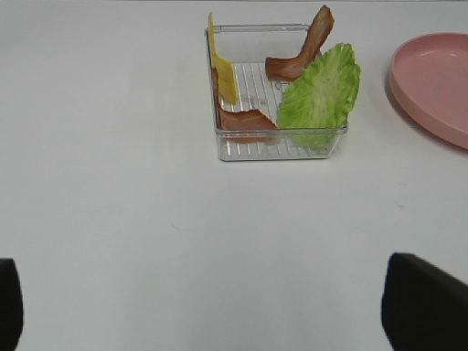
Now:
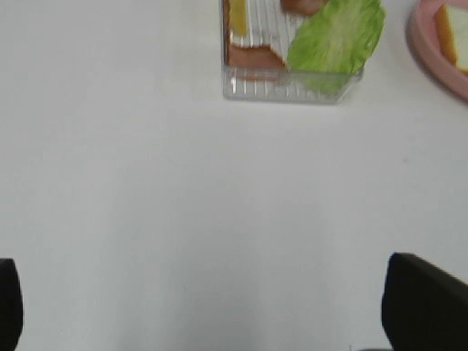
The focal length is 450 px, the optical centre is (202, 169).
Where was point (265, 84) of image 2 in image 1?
[257, 144]
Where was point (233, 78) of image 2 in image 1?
[227, 141]
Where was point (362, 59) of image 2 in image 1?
[345, 113]
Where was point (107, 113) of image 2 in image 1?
[109, 183]
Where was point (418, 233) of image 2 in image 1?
hidden
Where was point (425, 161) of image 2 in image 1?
[421, 204]
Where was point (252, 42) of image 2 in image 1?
[242, 108]
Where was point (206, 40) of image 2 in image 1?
[198, 110]
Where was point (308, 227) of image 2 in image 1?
[314, 278]
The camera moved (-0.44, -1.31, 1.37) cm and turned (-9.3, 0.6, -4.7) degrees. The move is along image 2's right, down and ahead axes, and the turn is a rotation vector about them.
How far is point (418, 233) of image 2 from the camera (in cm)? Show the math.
Same point in image 1: hidden, so can't triangulate
Depth by eye: about 39.4 cm
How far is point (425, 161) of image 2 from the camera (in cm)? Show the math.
Same point in image 1: (421, 204)
Lens distortion: small
Without the rotation = (421, 204) rotated by (9.3, -0.6, 4.7) degrees = (414, 148)
Shift in y = 148 - 161 = -13 px
Pixels from centre = 148 - 169 = -21 px
Depth = (focal length * move down - pixels from centre * move ahead) / shift = (450 * (-1.31) - (-21) * 1.37) / (-13) = (-589.5 - (-28.77)) / (-13) = -560.73 / (-13) = 43.1 cm
